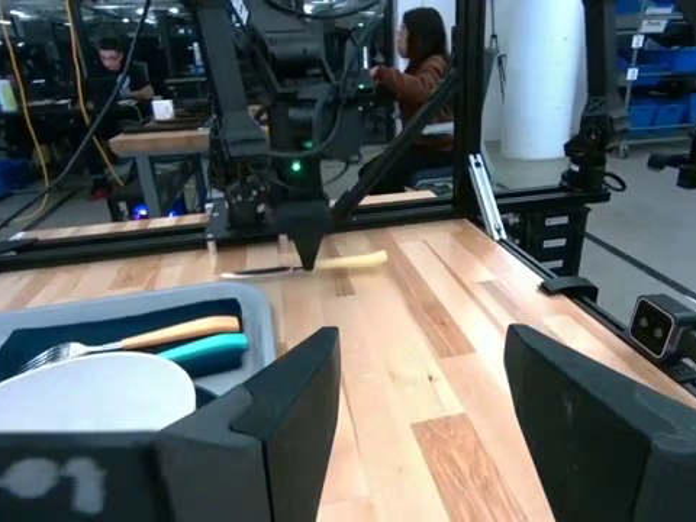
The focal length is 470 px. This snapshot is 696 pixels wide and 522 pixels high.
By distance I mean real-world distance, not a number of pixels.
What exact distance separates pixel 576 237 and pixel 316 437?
2.820ft

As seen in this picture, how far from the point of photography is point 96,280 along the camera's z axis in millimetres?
662

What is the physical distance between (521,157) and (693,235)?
1.684m

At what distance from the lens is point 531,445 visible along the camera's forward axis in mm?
89

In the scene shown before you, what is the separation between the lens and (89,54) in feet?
12.551

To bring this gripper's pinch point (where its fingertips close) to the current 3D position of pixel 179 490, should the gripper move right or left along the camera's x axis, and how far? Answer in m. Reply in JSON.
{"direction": "left", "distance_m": 0.033}

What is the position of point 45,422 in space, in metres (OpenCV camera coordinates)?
(-0.192, 0.103, 0.312)

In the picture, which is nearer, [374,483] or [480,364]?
[374,483]

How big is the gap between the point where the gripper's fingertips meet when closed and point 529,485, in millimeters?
254

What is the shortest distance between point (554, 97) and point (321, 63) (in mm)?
3967

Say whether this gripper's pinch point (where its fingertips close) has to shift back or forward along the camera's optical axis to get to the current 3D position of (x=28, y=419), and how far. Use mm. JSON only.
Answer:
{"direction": "forward", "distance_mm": 201}

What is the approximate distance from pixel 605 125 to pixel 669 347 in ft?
1.599

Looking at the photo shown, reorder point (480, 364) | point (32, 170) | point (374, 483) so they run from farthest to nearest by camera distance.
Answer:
1. point (32, 170)
2. point (480, 364)
3. point (374, 483)

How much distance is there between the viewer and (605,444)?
0.211 ft

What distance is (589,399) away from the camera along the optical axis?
0.223ft

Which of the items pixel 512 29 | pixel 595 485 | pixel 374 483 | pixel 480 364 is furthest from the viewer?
pixel 512 29

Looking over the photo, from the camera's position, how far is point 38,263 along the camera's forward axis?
2.364 feet

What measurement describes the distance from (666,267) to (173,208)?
259.3 cm

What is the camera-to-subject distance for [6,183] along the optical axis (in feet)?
15.040

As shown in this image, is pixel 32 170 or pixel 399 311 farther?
pixel 32 170

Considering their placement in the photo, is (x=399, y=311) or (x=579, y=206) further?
(x=579, y=206)

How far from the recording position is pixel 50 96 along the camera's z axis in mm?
3829

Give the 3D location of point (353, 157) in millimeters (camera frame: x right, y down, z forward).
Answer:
(7, -122, 557)

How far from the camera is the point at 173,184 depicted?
8.042 feet

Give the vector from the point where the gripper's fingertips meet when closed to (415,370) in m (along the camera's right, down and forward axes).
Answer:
(0.043, 0.080, 0.317)

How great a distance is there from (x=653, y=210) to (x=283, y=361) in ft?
12.619

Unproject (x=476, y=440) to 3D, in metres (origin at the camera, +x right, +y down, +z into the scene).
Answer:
(0.096, 0.134, 0.341)
